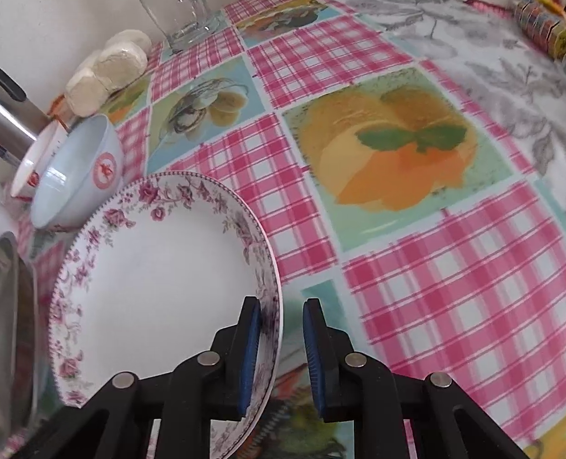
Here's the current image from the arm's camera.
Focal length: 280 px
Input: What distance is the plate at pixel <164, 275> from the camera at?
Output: 16.3 cm
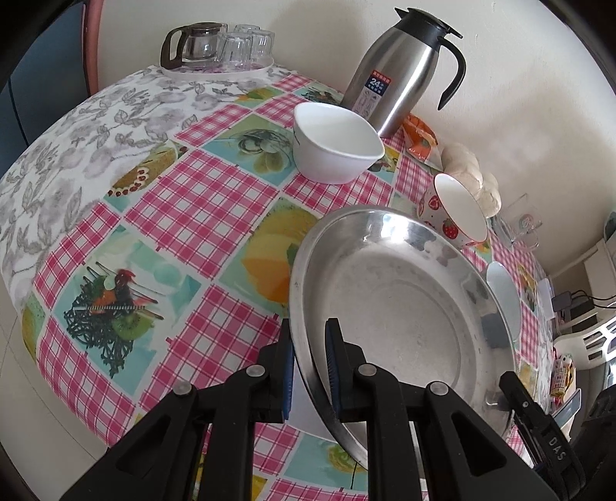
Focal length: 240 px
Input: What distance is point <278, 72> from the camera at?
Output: 40.8 cm
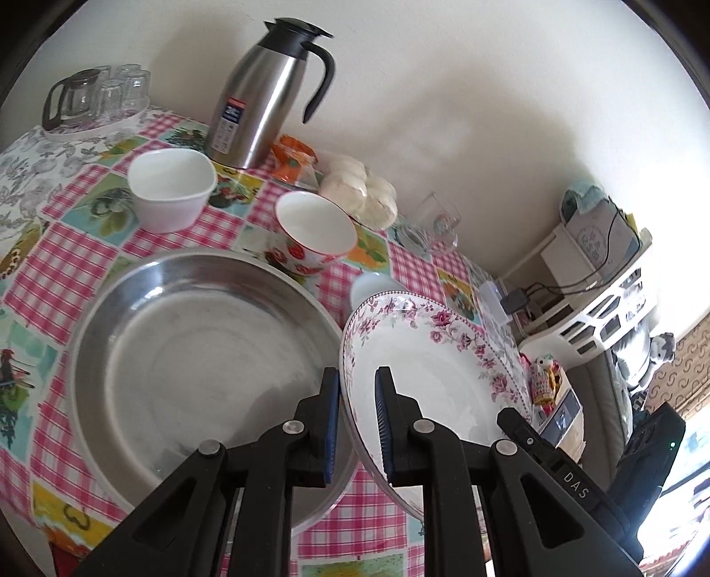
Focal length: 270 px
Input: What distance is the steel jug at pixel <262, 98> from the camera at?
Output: 30.7 cm
